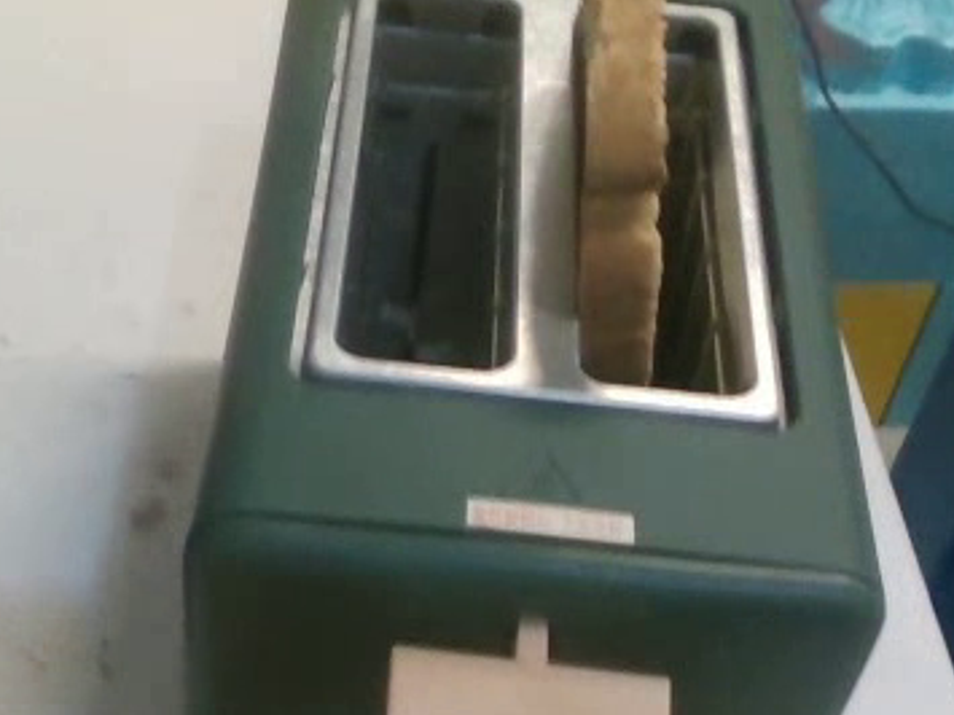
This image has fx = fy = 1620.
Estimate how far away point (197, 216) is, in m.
0.583
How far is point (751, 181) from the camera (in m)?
0.355
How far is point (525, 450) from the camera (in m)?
0.298
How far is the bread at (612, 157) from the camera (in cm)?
29.3
